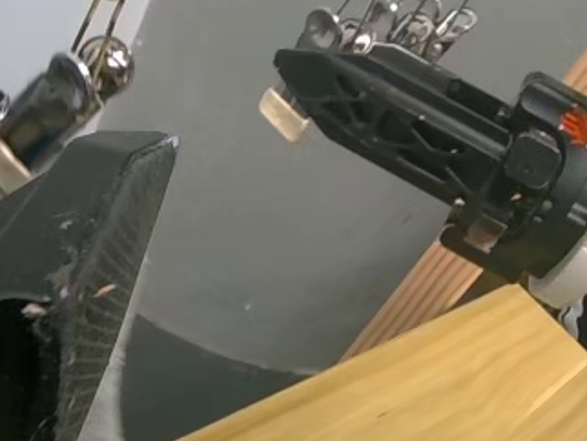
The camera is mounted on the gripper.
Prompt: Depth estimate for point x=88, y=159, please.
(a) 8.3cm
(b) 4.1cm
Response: a

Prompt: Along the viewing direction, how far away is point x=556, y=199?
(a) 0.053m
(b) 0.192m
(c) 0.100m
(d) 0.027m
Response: b

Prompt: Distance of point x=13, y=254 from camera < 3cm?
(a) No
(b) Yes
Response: a

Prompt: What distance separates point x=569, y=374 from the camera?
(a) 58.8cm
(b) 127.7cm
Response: a

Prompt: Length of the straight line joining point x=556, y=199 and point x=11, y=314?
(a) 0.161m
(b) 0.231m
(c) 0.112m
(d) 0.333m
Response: a

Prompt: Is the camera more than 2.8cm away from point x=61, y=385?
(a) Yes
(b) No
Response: a

